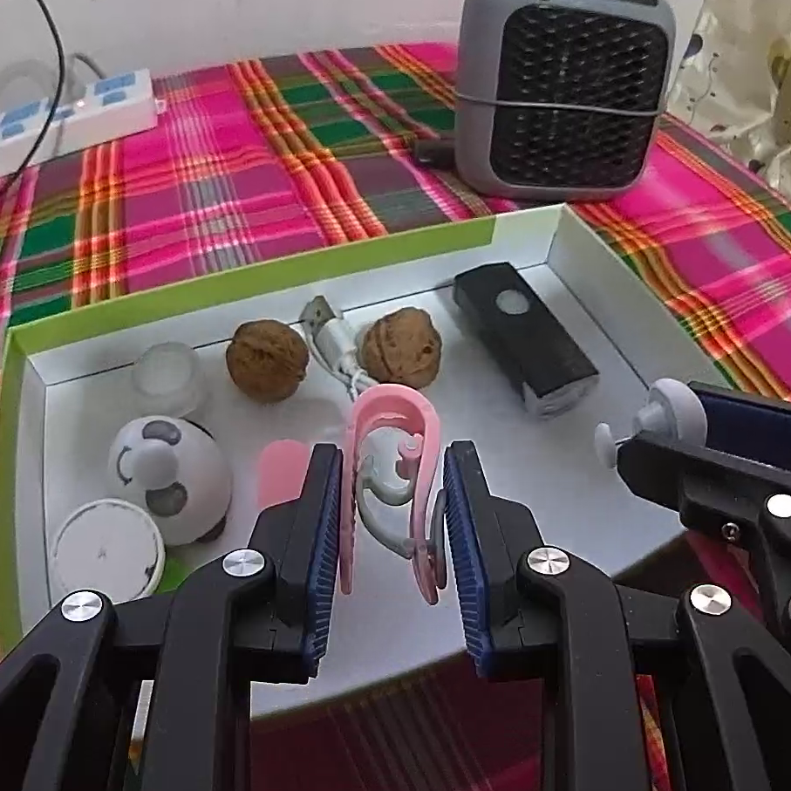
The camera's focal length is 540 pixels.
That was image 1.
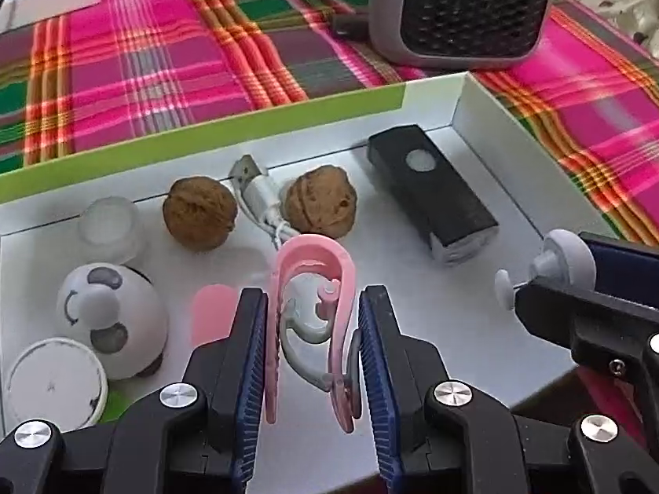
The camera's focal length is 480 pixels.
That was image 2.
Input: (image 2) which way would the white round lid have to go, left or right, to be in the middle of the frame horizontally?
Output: right
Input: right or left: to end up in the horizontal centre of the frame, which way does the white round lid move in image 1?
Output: right
